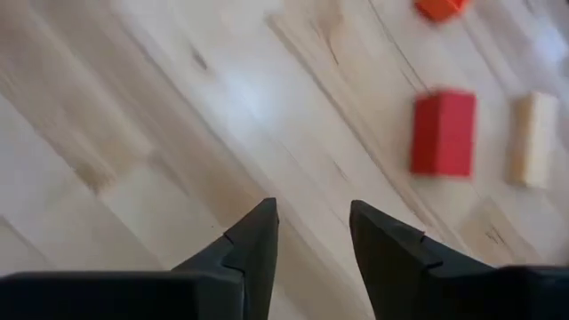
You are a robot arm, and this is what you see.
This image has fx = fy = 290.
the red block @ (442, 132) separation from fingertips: 13.1 centimeters
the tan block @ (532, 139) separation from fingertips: 22.3 centimeters
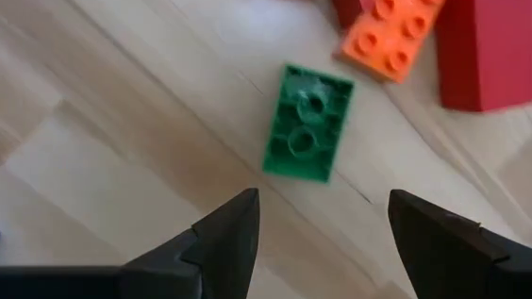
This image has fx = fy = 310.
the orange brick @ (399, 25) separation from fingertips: 8.2 centimeters
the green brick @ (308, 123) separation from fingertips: 4.1 centimeters
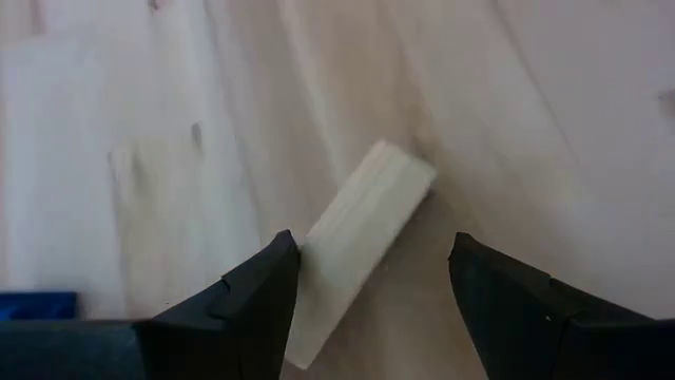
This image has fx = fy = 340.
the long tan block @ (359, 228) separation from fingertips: 0.9 centimeters
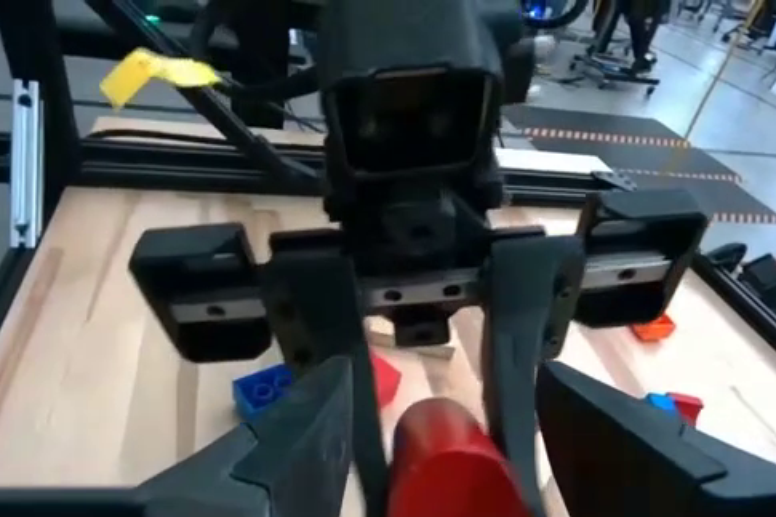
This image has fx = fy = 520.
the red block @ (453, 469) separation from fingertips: 1.9 centimeters
